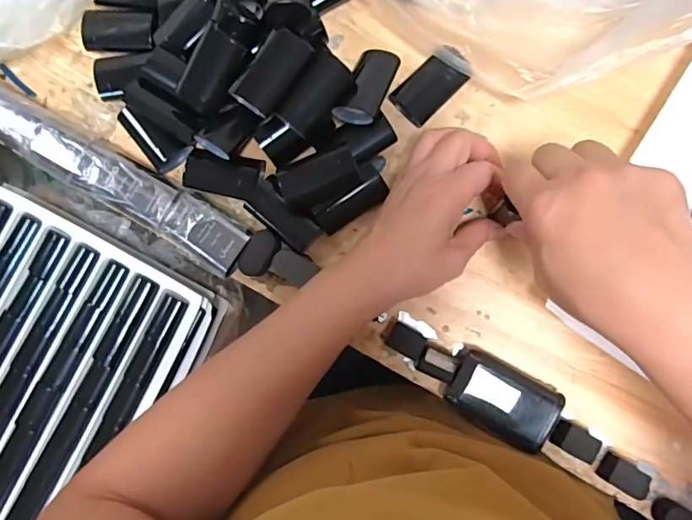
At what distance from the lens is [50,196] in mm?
679

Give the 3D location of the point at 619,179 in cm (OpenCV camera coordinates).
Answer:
(14.1, -4.1, 24.5)

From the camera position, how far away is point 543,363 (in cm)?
36.2

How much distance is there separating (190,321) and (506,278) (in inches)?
15.93

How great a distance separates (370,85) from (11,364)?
0.58m

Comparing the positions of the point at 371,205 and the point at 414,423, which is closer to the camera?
the point at 414,423

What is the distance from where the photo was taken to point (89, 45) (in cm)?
38.5

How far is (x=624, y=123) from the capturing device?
0.36 metres

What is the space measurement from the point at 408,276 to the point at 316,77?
0.530 ft

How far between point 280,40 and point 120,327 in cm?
44.0

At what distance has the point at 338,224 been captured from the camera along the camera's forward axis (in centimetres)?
36.6

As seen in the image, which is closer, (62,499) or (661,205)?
(661,205)

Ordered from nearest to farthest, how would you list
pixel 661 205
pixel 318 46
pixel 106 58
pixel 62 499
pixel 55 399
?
1. pixel 661 205
2. pixel 62 499
3. pixel 318 46
4. pixel 106 58
5. pixel 55 399

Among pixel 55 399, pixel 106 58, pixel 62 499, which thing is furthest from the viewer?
pixel 55 399

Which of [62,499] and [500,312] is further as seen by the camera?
[500,312]

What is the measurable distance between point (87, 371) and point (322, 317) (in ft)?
1.47

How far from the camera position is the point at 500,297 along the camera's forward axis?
0.36 meters

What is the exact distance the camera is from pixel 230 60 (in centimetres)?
33.8

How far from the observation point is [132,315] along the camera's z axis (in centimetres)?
61.1

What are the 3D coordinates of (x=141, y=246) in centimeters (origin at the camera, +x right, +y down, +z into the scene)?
(-29.7, -2.0, 69.1)

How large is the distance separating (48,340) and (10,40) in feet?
1.29

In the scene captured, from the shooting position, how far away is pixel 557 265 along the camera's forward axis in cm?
25.1

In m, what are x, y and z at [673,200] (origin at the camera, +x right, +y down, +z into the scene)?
(0.167, -0.030, 0.242)
